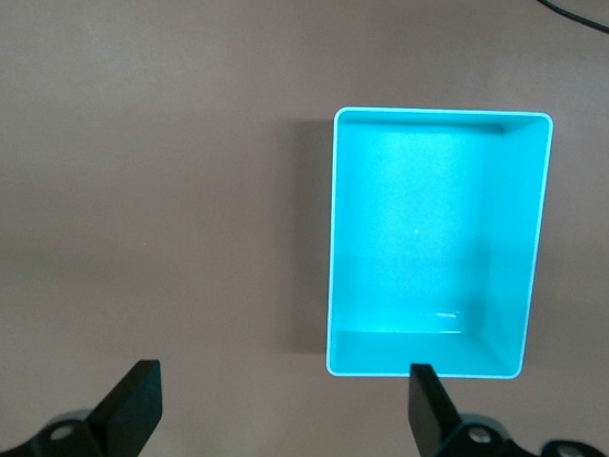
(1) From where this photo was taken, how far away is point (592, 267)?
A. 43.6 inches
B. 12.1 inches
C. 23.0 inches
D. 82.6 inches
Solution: C
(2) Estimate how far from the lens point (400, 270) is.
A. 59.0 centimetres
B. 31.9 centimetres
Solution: A
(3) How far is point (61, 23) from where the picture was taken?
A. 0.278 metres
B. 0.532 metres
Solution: B
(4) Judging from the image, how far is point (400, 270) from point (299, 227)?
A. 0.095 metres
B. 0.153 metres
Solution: B
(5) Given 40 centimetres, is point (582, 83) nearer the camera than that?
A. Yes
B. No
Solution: B
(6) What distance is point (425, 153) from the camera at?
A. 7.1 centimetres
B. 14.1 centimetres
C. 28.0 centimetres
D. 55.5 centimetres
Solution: D
